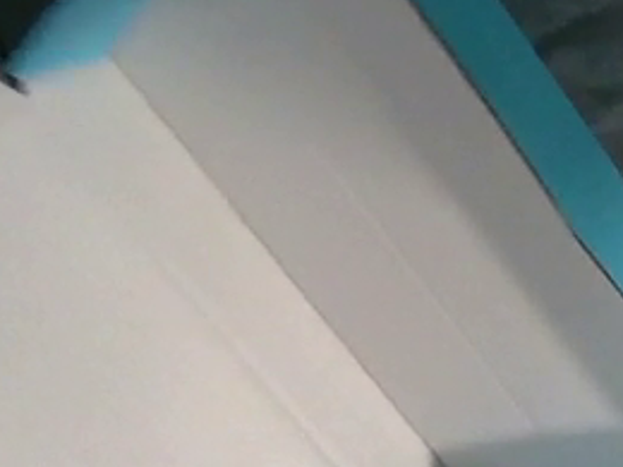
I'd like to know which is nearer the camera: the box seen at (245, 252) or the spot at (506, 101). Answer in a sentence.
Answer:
Of the box seen at (245, 252) and the spot at (506, 101), the shallower in depth is the spot at (506, 101).
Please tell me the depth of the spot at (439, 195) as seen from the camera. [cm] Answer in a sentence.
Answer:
Looking through the camera, the spot at (439, 195) is about 23.6 cm away.
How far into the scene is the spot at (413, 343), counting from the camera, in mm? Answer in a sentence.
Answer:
The spot at (413, 343) lies at roughly 283 mm from the camera.
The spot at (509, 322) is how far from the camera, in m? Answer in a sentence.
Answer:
The camera is separated from the spot at (509, 322) by 0.251 m.
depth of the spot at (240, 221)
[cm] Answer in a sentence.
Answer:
The camera is separated from the spot at (240, 221) by 29.4 cm.
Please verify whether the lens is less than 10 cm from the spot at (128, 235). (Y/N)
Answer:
N
